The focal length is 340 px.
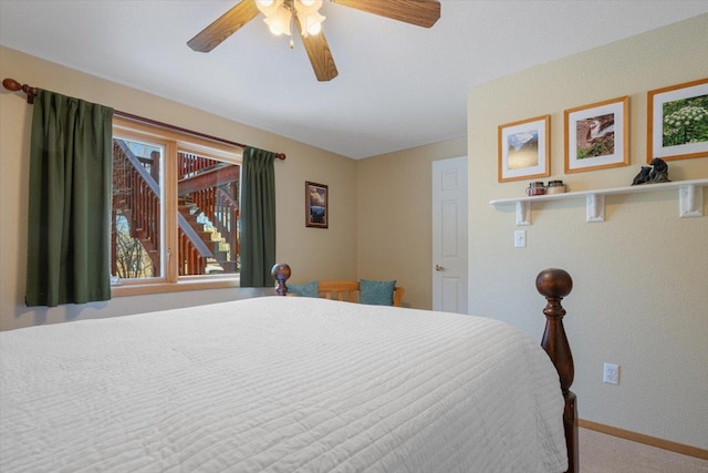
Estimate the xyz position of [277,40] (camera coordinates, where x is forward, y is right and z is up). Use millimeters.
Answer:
(2047, -460, 1170)

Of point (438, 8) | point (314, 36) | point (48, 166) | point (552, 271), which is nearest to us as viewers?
point (552, 271)

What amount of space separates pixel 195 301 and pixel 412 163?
109 inches

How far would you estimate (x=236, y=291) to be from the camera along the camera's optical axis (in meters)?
3.19

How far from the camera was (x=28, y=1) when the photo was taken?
1.70 meters

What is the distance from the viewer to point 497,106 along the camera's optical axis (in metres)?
2.53

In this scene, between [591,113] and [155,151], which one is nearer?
[591,113]

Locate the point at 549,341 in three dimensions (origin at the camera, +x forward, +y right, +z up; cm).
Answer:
(116, 66, -36)

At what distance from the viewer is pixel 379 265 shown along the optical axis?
4.40 m

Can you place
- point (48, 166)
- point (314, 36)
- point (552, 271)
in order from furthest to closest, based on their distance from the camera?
point (48, 166) > point (314, 36) > point (552, 271)

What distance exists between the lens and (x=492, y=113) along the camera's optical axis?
255 centimetres

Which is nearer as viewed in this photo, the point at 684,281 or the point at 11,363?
the point at 11,363

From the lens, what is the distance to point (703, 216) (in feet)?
6.00

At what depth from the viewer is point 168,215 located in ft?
9.23

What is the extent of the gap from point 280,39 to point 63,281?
6.60 ft

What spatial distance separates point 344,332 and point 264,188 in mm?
2556

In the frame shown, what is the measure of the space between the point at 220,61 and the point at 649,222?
280 cm

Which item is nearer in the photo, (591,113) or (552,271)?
(552,271)

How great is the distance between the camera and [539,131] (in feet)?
7.64

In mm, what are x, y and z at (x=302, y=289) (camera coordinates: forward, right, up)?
(3459, -520, -536)

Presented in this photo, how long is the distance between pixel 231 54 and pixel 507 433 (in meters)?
2.41

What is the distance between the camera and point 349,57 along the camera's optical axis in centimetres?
222

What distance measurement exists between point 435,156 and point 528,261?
6.25 feet
